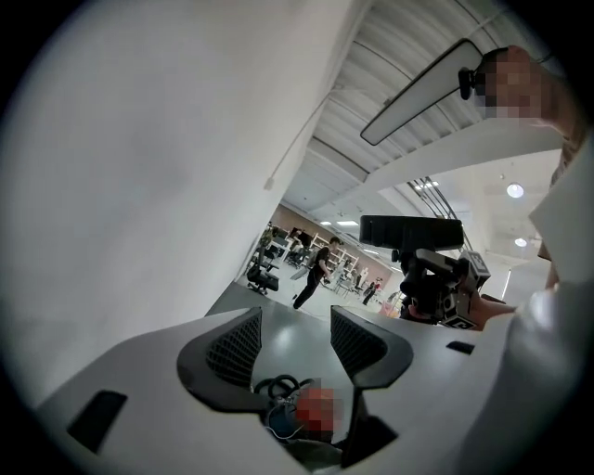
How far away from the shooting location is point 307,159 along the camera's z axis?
8.705ft

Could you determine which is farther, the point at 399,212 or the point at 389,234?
the point at 399,212

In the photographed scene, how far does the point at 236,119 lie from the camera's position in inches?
11.13

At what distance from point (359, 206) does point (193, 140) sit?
12.583 ft

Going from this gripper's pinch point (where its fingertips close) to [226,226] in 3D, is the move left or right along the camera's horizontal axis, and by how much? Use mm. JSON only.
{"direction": "left", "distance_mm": 374}

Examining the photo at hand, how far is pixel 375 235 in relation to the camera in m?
0.297

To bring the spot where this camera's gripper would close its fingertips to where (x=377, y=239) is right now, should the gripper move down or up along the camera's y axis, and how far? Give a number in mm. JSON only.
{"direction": "up", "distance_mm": 50}

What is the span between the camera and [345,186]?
9.583ft

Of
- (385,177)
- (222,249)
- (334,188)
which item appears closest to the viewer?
(222,249)

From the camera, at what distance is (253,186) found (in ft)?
2.554

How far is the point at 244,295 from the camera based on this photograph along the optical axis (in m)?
1.870

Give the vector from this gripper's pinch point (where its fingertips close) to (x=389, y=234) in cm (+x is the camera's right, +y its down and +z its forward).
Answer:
(20.4, -6.3, 17.5)

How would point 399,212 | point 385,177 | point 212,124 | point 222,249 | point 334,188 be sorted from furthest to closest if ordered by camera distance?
point 334,188 > point 399,212 > point 385,177 > point 222,249 > point 212,124

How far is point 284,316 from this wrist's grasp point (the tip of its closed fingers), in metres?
2.081

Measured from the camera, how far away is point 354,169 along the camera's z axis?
2085 millimetres

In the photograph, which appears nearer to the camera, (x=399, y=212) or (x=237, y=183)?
(x=237, y=183)

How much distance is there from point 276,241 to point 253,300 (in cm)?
308.5

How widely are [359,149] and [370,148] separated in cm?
18.2

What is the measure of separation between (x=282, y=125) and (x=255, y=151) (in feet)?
0.831

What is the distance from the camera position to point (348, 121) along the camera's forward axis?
4.352 ft

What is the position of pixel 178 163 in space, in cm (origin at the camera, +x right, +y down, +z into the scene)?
(-23.1, -14.7, 20.5)

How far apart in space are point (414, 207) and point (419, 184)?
2.794 feet

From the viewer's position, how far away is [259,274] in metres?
2.286

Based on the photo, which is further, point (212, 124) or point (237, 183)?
point (237, 183)

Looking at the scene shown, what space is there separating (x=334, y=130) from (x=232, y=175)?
72.76 inches

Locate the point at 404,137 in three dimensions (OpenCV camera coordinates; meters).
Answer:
(1.175, -1.106, 1.100)

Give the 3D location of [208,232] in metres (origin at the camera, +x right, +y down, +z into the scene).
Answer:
(-0.355, -0.025, 0.507)
